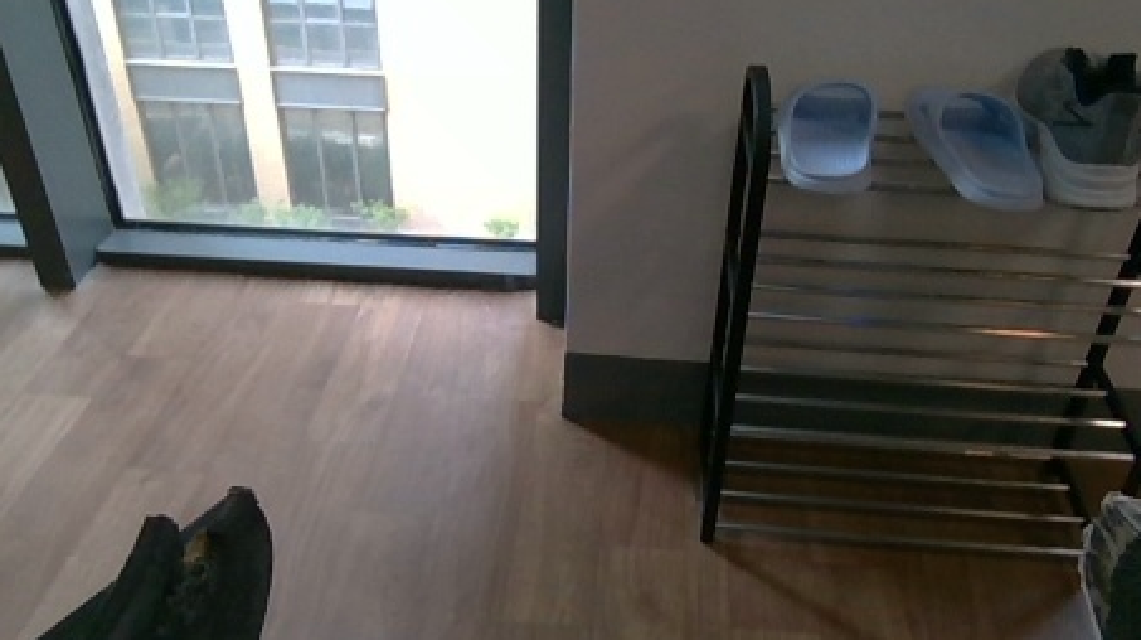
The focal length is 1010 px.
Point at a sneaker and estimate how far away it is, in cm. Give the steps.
Pixel: (1079, 99)
Endpoints: (1031, 128), (1139, 128)
Size in the image = 1139 − 1031 = 108 px
Actual size ≈ 9.0 cm
Distance from the camera = focal length × actual size / size in the image = 1010 × 9.0 / 108 = 84.2 cm
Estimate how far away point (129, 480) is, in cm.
120.5
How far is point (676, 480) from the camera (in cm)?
120.4
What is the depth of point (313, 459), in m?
1.240
